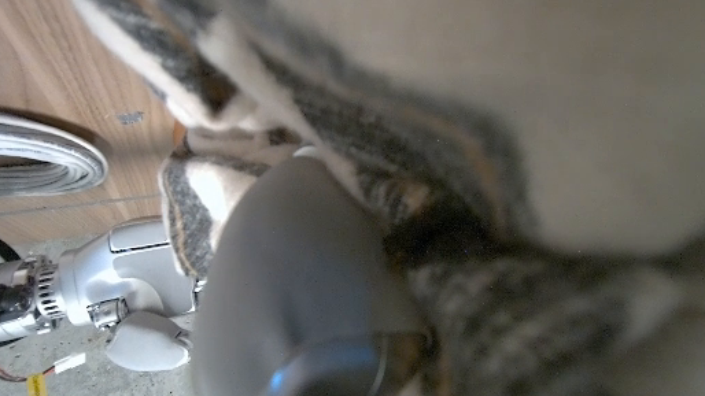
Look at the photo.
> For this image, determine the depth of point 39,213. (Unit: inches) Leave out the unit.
17.1
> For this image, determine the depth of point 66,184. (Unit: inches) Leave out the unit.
12.5
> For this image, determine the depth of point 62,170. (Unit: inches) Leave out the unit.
11.8
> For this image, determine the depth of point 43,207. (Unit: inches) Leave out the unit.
16.5
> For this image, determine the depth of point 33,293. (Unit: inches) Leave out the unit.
9.5
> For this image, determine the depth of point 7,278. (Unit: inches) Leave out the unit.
9.5
